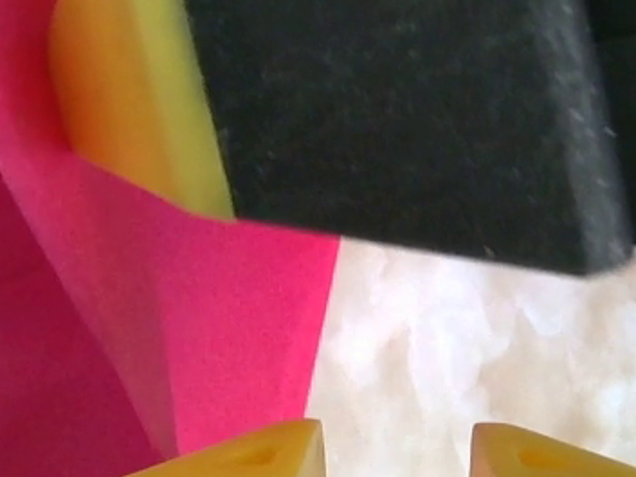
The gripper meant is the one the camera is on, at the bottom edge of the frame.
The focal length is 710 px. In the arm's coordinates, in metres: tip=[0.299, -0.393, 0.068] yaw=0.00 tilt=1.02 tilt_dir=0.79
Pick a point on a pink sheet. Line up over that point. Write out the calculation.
Pink sheet: pixel (87, 333)
Where the gripper would land: (187, 423)
Gap right in the image ≈ -0.020 m
Gap up in the image ≈ 0.015 m
Image right, in the arm's axes = (cos(yaw), sin(yaw)) = (cos(0.00), sin(0.00)) = (1.000, 0.000)
Image up, in the arm's axes = (-sin(yaw), cos(yaw)) = (0.000, 1.000)
Move = gap right · image right + gap up · image up = -0.020 · (1.000, 0.000) + 0.015 · (0.000, 1.000) = (-0.020, 0.015) m
Target = tip + move = (0.299, -0.393) + (-0.020, 0.015) = (0.279, -0.378) m
Length of the move = √((-0.020)² + 0.015²) = 0.025 m
Lined up before the move (within 0.02 m)? 0.025 ≥ 0.02, so no
